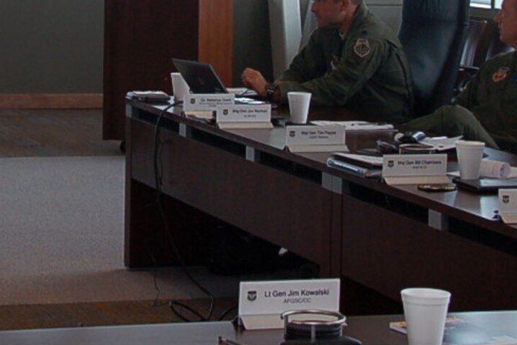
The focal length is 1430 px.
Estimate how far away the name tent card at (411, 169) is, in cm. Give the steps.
Edge pixels: (381, 170), (447, 169)
Actual size ≈ 19.3 cm
Size in the image = sqrt((447 - 381)^2 + (170 - 169)^2) = 66 px
Depth = focal length * actual size / size in the image = 1430 * 19.3 / 66 = 418.2 cm
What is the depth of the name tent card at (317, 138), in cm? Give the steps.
Edge pixels: (285, 138), (345, 137)
Actual size ≈ 20.3 cm
Size in the image = sqrt((345 - 285)^2 + (138 - 137)^2) = 60 px
Depth = focal length * actual size / size in the image = 1430 * 20.3 / 60 = 483.8 cm
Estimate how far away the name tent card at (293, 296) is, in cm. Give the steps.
Edge pixels: (237, 306), (339, 303)
Actual size ≈ 19.1 cm
Size in the image = sqrt((339 - 237)^2 + (306 - 303)^2) = 102 px
Depth = focal length * actual size / size in the image = 1430 * 19.1 / 102 = 267.8 cm
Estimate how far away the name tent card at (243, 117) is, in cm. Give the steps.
Edge pixels: (214, 116), (272, 115)
Actual size ≈ 22.1 cm
Size in the image = sqrt((272 - 214)^2 + (116 - 115)^2) = 58 px
Depth = focal length * actual size / size in the image = 1430 * 22.1 / 58 = 544.9 cm
